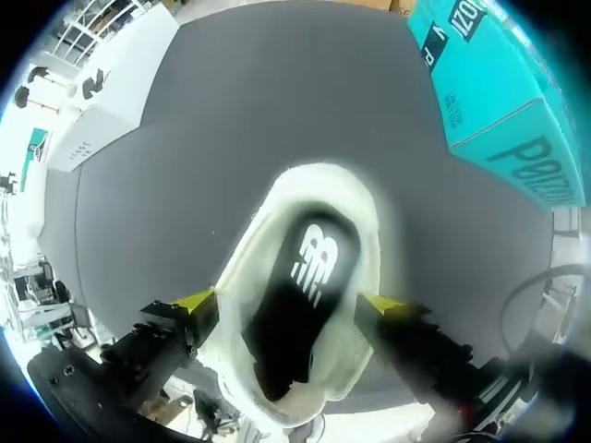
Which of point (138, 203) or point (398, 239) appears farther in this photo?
point (138, 203)

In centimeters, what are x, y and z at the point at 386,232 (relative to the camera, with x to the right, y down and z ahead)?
(9.5, 0.8, 17.5)

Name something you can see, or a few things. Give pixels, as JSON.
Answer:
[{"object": "black insole", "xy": [309, 268]}]

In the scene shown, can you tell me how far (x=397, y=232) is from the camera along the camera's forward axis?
0.570ft

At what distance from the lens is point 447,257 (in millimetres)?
166

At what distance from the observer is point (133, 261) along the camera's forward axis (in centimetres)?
21.5

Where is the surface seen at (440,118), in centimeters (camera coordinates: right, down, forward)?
(18.9, -13.1, 16.1)

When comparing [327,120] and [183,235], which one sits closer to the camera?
[327,120]

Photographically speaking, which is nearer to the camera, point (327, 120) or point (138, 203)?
point (327, 120)

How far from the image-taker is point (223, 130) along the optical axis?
193mm

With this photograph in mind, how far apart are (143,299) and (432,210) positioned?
15.52 inches

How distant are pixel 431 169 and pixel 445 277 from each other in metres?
0.124

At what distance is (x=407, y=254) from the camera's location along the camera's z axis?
17.2 centimetres

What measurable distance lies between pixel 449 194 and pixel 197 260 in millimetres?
297

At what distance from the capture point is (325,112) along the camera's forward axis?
7.06 inches

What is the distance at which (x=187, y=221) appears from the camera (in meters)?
0.200

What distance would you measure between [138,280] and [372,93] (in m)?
0.393

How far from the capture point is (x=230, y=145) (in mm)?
192
